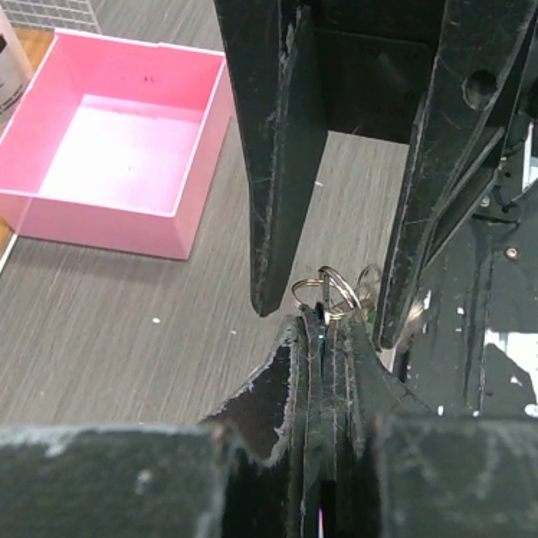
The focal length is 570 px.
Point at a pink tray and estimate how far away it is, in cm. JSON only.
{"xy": [104, 158], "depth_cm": 50.9}
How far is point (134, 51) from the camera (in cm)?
48.4
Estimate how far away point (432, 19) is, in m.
0.157
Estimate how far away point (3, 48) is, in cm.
45.2
